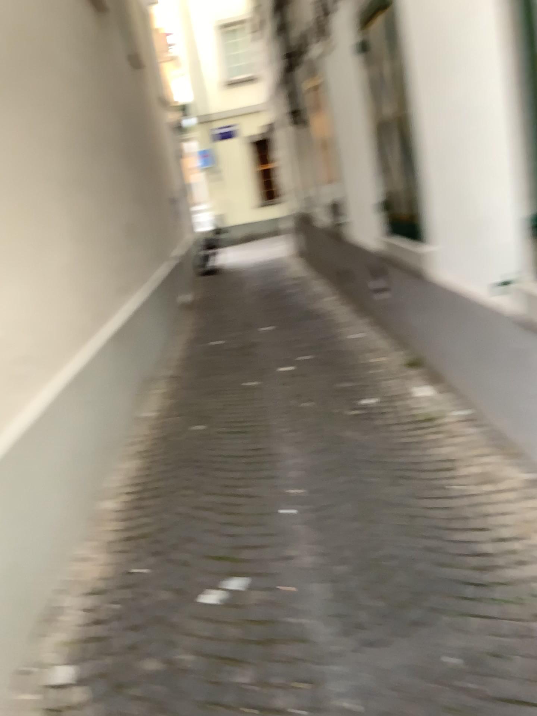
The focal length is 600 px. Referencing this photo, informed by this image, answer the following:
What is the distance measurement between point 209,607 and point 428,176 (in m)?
2.72

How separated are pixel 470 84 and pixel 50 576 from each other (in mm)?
2659

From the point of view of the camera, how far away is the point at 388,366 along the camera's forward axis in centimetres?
449

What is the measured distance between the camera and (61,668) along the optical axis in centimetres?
202

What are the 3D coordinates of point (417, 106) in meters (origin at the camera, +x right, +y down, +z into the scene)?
(0.85, -1.44, 3.49)

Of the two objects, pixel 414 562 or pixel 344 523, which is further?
pixel 344 523

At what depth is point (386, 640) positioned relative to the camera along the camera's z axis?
196 cm

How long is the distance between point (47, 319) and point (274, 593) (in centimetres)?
166

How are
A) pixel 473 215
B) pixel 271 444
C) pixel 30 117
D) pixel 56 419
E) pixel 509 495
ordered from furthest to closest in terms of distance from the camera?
1. pixel 271 444
2. pixel 30 117
3. pixel 473 215
4. pixel 56 419
5. pixel 509 495

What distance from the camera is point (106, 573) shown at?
251 cm

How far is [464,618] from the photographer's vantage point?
1.96 m

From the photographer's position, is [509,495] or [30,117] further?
[30,117]

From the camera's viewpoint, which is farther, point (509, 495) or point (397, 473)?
point (397, 473)

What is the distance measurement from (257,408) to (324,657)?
7.76 ft

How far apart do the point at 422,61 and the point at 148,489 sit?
2.69 meters

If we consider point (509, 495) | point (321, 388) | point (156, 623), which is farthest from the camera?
point (321, 388)

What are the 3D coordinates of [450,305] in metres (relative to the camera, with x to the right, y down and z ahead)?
(1.06, -0.30, 3.53)

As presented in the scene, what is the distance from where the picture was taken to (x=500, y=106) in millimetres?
2359

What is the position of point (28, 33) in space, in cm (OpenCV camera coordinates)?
(-127, -170, 319)

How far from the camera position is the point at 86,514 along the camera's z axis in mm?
2871

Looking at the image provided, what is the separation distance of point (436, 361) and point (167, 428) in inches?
74.9

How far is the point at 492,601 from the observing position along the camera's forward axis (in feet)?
6.56

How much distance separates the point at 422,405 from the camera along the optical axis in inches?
144
